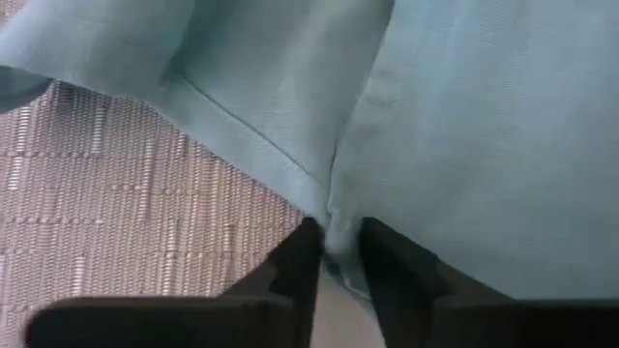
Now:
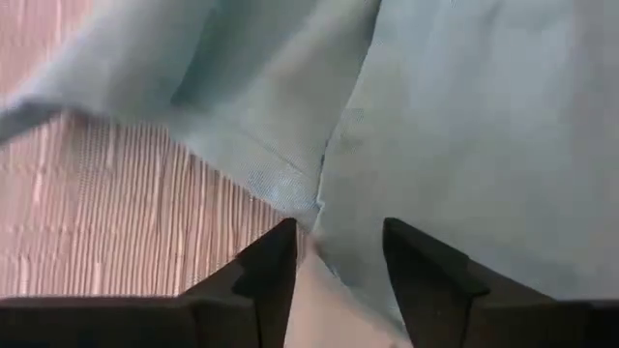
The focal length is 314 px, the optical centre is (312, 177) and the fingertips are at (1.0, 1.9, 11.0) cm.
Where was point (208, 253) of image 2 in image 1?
[201, 249]
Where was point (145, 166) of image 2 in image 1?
[134, 150]
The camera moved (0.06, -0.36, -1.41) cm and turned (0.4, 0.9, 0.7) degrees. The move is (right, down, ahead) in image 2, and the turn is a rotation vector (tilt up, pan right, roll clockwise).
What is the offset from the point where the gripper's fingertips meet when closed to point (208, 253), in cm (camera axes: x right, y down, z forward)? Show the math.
In image 1: (201, 249)
Lens distortion: small
Corrected for the turn = (201, 249) rotated by (-0.4, -0.9, -0.7) degrees = (196, 253)
Parallax in x = 196 - 208 = -12 px
Pixels from centre = 196 - 312 = -116 px
Depth = (focal length * move right - pixels from centre * move ahead) / parallax = (314 * 0.06 - (-116) * (-1.41)) / (-12) = (18.84 - 163.56) / (-12) = -144.72 / (-12) = 12.1 cm
Right of the camera = (x - centre x) * depth / focal length = (208 - 312) * 12.1 / 314 = -4.0 cm
Down from the camera = (y - centre y) * depth / focal length = (253 - 177) * 12.1 / 314 = 2.9 cm
Offset = (right, down, depth) - fingertips = (-4.0, 2.9, 12.1) - (1.0, 1.9, 11.0) = (-5.0, 1.0, 1.1) cm
If I closed now, would that point be between the fingertips? no
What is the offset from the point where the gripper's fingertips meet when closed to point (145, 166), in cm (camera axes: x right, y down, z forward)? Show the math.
In image 1: (134, 150)
Lens distortion: small
Corrected for the turn = (134, 150) rotated by (-0.4, -0.9, -0.7) degrees = (127, 154)
Parallax in x = 127 - 145 = -18 px
Pixels from centre = 127 - 312 = -185 px
Depth = (focal length * move right - pixels from centre * move ahead) / parallax = (314 * 0.06 - (-185) * (-1.41)) / (-18) = (18.84 - 260.85) / (-18) = -242.01 / (-18) = 13.4 cm
Right of the camera = (x - centre x) * depth / focal length = (145 - 312) * 13.4 / 314 = -7.1 cm
Down from the camera = (y - centre y) * depth / focal length = (166 - 177) * 13.4 / 314 = -0.5 cm
Offset = (right, down, depth) - fingertips = (-7.1, -0.5, 13.4) - (1.0, 1.9, 11.0) = (-8.1, -2.4, 2.4) cm
If I closed now, would that point be between the fingertips? no
